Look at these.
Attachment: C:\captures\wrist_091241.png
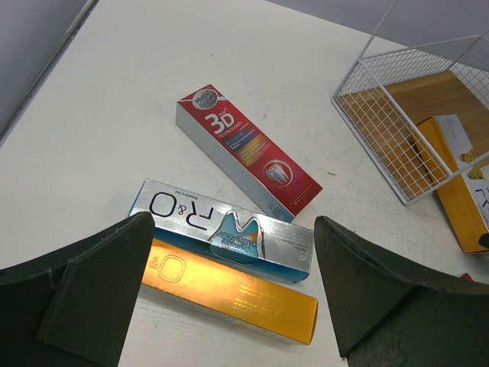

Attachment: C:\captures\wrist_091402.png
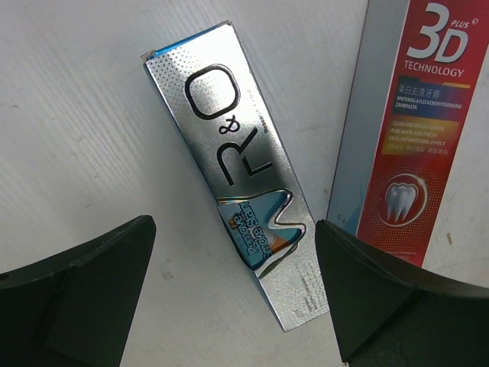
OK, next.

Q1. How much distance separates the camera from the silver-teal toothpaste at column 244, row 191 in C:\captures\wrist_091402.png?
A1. 16.6 cm

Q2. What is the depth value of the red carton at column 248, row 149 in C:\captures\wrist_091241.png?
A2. 34.6 cm

